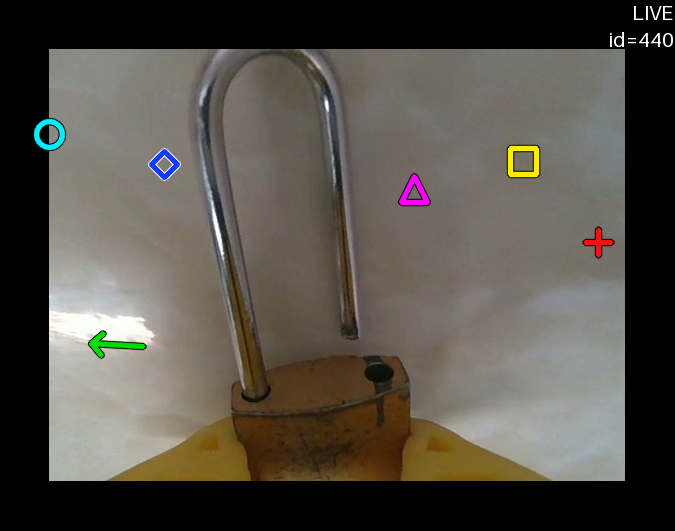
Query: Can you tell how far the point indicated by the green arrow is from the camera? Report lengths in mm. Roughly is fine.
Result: 82 mm
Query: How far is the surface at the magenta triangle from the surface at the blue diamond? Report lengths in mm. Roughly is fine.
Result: 41 mm
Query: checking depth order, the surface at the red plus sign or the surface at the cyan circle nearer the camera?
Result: the surface at the cyan circle
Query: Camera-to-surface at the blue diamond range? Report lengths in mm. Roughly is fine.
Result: 72 mm
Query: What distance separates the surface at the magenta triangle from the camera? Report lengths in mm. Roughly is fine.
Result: 80 mm
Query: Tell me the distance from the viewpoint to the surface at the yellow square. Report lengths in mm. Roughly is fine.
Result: 82 mm
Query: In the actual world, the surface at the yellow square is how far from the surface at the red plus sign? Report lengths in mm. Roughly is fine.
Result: 24 mm
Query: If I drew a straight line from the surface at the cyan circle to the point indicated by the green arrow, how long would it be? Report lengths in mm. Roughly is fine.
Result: 37 mm
